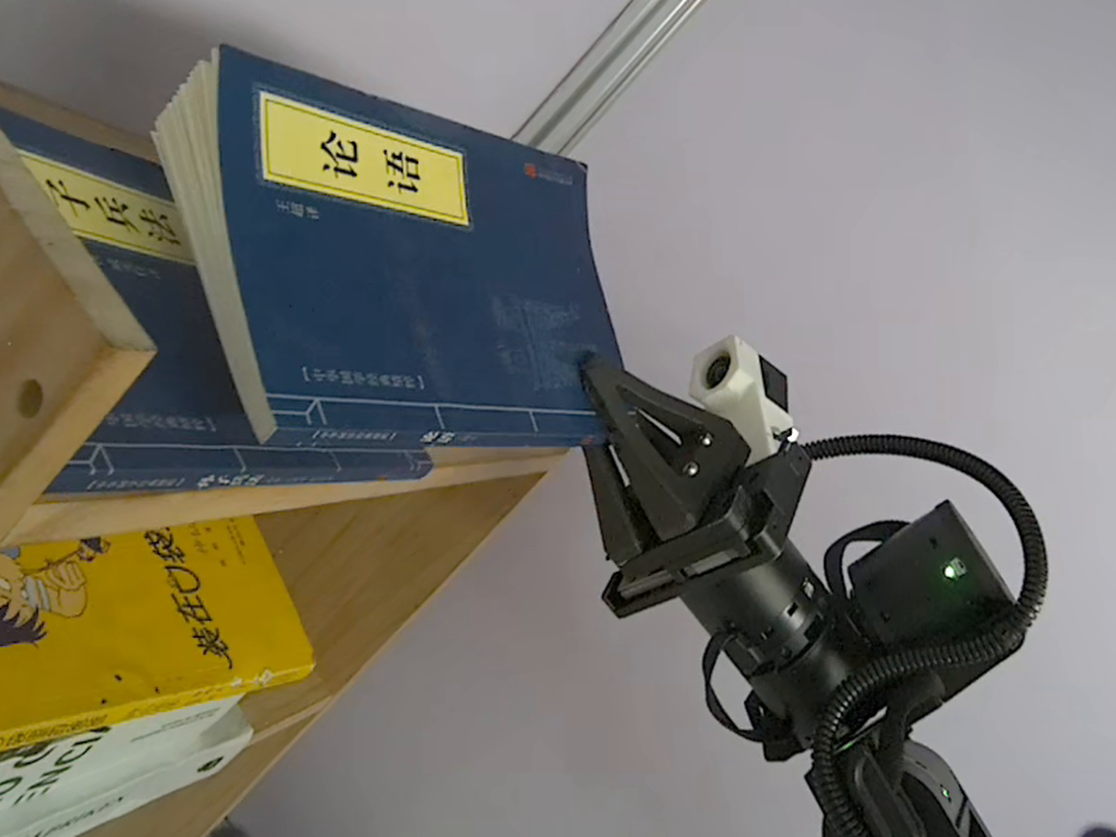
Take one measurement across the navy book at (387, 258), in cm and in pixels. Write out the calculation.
Physical size ≈ 13.2 cm
Opposite edges: (387, 101), (387, 445)
Apparent size = 445 − 101 = 344 px
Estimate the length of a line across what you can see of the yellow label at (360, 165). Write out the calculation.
Physical size ≈ 8.5 cm
Opposite edges: (259, 133), (465, 199)
Apparent size = √((465 − 259)² + (199 − 133)²) = 216 px
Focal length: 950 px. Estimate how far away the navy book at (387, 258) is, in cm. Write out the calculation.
Distance from the camera = focal length × physical size / apparent size = 950 × 13.2 / 344 = 36.5 cm
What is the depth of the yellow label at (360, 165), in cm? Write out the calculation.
Distance from the camera = focal length × physical size / apparent size = 950 × 8.5 / 216 = 37.4 cm
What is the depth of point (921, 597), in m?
0.43
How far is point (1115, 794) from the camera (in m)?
0.65
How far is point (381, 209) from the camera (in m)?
0.36
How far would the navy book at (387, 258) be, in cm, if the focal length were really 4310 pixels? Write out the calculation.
Distance from the camera = focal length × physical size / apparent size = 4310 × 13.2 / 344 = 165.4 cm
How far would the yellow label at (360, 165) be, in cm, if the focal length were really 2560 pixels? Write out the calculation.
Distance from the camera = focal length × physical size / apparent size = 2560 × 8.5 / 216 = 100.7 cm
